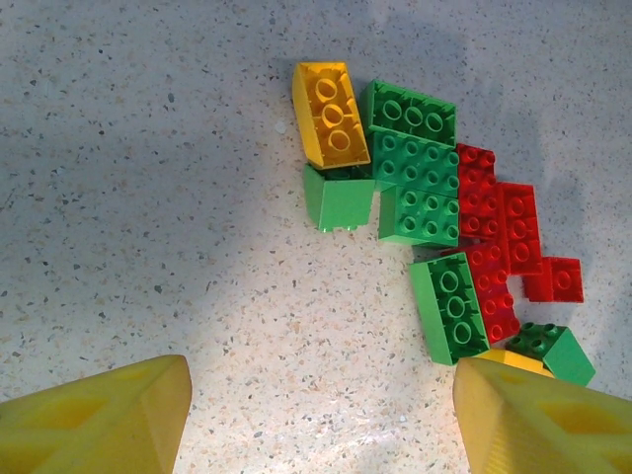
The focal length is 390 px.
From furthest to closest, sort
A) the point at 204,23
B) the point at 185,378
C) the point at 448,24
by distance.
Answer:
1. the point at 448,24
2. the point at 204,23
3. the point at 185,378

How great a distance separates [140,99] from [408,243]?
179 mm

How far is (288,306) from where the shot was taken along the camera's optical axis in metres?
0.219

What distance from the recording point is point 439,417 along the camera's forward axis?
0.243 meters

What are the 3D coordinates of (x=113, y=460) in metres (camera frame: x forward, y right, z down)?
(0.061, -0.033, 0.036)

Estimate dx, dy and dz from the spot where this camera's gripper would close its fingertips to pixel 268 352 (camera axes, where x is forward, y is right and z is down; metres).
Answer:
(0.118, -0.028, 0.029)

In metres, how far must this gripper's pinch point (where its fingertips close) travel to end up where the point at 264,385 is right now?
0.127

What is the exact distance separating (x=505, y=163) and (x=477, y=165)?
0.172 ft

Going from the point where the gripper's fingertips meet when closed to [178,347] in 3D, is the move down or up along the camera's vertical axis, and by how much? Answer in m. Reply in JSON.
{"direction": "down", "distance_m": 0.022}

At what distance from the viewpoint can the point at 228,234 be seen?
0.213 meters

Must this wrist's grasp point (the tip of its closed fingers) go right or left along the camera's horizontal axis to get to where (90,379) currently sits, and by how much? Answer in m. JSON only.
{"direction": "left", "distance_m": 0.047}

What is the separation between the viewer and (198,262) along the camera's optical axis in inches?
8.07

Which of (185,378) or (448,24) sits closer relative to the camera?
(185,378)

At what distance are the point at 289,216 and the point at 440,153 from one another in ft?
0.362

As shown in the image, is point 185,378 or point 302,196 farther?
point 302,196

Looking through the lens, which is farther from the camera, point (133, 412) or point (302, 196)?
point (302, 196)

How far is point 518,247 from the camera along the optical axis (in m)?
0.265

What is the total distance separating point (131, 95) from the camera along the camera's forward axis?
0.674 feet

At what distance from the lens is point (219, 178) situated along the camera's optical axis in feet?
0.708

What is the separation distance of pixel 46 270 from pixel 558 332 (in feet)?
0.986

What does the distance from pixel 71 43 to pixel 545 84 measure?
0.353 m

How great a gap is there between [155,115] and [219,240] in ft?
0.252

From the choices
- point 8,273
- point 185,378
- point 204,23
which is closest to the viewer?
point 185,378

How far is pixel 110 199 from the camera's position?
0.636 feet

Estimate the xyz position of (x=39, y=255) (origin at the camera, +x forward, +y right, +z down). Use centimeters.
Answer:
(17.9, -13.1, 0.9)

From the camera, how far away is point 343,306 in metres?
0.231

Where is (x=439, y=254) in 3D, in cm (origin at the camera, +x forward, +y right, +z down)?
(26.1, 8.4, 1.2)
